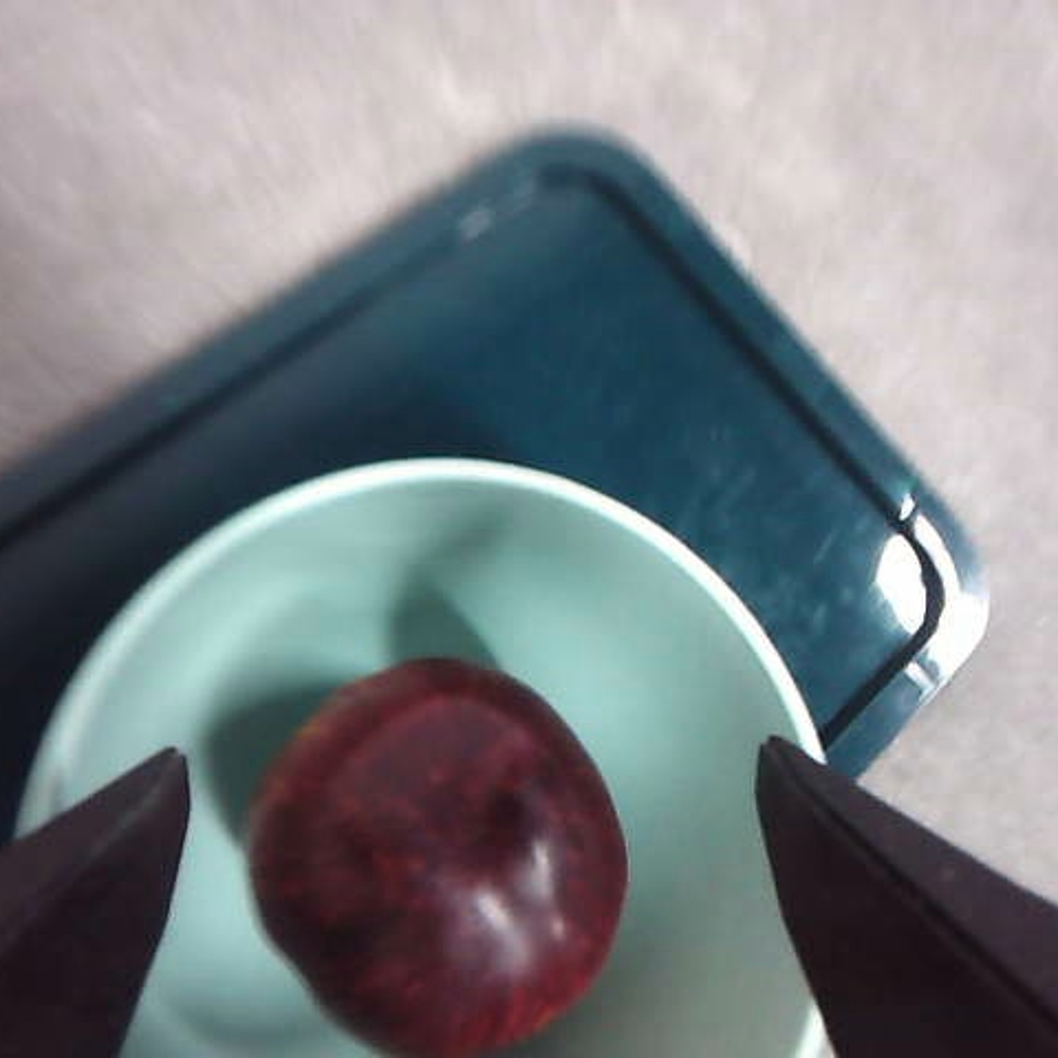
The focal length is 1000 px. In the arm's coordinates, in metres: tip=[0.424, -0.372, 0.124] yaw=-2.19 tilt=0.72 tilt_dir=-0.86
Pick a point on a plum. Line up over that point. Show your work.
Plum: pixel (435, 856)
Where the gripper would land: (444, 791)
Offset right in the image ≈ -0.001 m
Offset up in the image ≈ -0.008 m
Image right, in the arm's axes = (cos(yaw), sin(yaw)) = (cos(-2.19), sin(-2.19)) = (-0.580, -0.814)
Image up, in the arm's axes = (-sin(yaw), cos(yaw)) = (0.814, -0.580)
Move = offset right · image right + offset up · image up = -0.001 · (-0.580, -0.814) + (-0.008) · (0.814, -0.580) = (-0.006, 0.005) m
New position = tip + move = (0.424, -0.372) + (-0.006, 0.005) = (0.418, -0.367) m
Distance to move = √((-0.006)² + 0.005²) = 0.008 m
Lined up before moving (within 0.02 m)? 0.008 < 0.02, so yes
